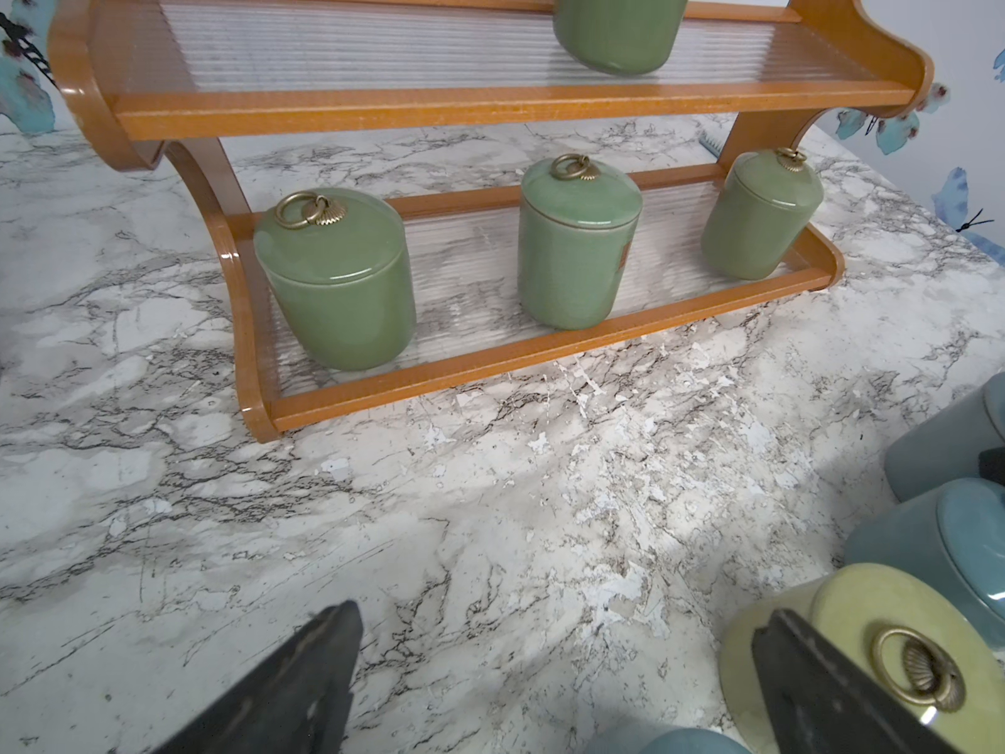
A grasp on the sage canister at pixel x=579, y=205 requires a jaw opening of about 7 centimeters.
The depth of the green canister at pixel x=332, y=255 is 22 centimeters.
Measured from the camera, the sage canister at pixel x=579, y=205 is 26 centimeters away.
